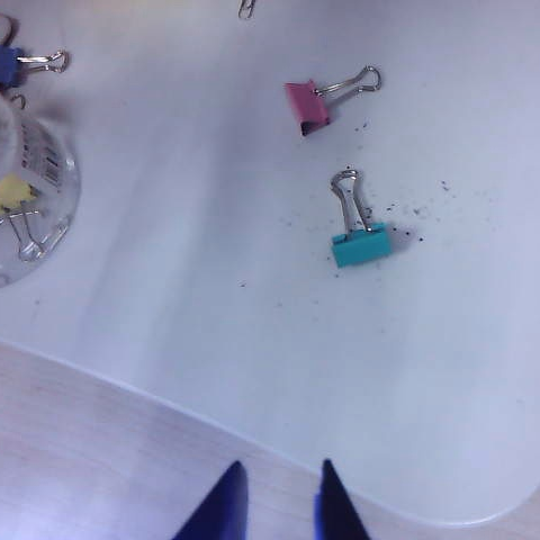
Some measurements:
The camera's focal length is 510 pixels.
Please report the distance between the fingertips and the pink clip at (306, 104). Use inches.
8.0 in
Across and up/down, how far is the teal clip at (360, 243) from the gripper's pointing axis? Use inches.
right by 0.7 in, down by 1.1 in
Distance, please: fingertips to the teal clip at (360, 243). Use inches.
5.6 in
